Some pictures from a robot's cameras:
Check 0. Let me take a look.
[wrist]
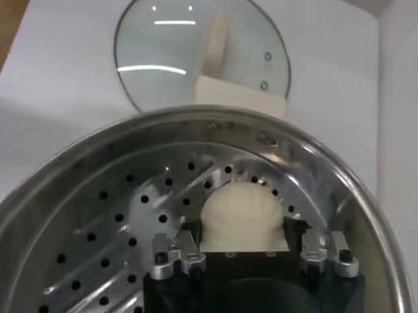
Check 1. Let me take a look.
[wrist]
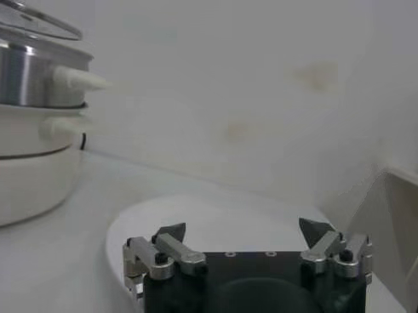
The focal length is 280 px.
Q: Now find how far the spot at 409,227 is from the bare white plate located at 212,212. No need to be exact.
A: 594mm
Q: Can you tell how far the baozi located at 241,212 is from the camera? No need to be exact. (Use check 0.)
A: 215mm
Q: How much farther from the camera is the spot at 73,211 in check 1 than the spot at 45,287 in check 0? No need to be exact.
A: 214mm
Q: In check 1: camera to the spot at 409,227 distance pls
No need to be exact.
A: 720mm
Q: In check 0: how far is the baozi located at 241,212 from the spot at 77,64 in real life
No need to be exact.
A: 340mm
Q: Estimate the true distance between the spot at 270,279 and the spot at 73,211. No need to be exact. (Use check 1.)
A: 371mm
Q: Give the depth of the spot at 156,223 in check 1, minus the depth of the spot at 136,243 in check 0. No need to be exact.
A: 181mm
